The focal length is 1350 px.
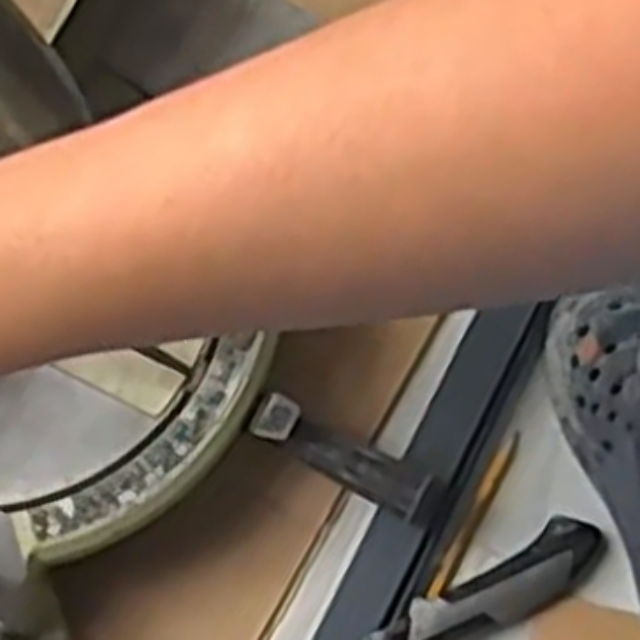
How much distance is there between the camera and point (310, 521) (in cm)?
81.4

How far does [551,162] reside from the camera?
26.4 centimetres

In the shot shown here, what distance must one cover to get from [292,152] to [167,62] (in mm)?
590

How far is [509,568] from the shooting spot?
774 mm

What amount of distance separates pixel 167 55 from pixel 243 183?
590mm

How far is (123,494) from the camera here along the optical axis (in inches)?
29.30

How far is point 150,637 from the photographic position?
0.786 m

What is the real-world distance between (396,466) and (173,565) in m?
0.147

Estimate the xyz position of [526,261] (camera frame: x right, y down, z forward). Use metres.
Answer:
(0.043, -0.012, 0.283)

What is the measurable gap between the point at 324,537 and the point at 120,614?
130mm

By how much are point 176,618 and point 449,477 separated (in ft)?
0.601

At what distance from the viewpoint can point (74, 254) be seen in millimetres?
293

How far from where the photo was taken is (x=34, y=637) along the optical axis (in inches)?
30.24

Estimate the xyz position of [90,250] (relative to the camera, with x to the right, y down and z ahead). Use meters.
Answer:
(-0.049, -0.014, 0.293)

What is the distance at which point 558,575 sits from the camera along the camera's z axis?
782 mm

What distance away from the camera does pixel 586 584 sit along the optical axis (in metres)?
0.794

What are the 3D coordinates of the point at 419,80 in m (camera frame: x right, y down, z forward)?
(0.020, -0.046, 0.273)

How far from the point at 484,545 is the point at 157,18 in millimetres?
374
